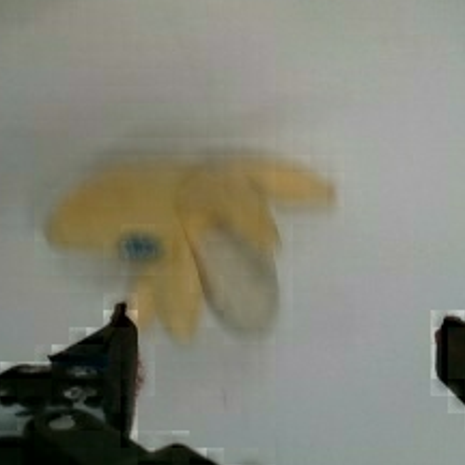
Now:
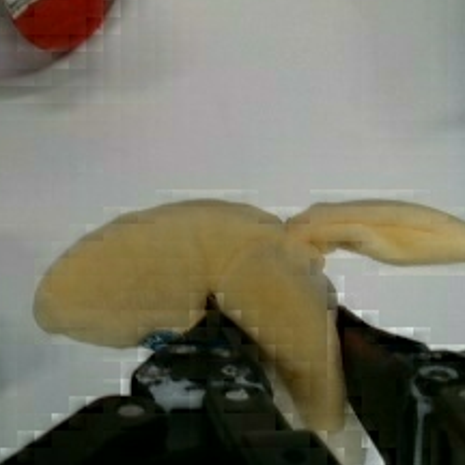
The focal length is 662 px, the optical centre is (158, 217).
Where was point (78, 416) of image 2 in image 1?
on the gripper
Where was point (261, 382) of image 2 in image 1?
on the gripper
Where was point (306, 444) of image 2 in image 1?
on the gripper
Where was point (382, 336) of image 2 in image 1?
on the gripper
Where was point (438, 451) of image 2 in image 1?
on the gripper
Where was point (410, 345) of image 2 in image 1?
on the gripper
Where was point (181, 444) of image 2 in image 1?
on the gripper
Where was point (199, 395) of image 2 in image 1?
on the gripper
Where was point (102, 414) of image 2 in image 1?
on the gripper
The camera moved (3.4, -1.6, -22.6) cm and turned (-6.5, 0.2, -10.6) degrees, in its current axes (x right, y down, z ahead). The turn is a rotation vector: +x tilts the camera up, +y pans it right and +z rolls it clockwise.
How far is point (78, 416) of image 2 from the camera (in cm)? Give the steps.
Match in image 1: it moves with the camera, so can't triangulate
Depth by eye ≈ 10.5 cm
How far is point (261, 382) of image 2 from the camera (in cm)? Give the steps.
Match in image 1: it moves with the camera, so can't triangulate
Depth by eye ≈ 12.2 cm
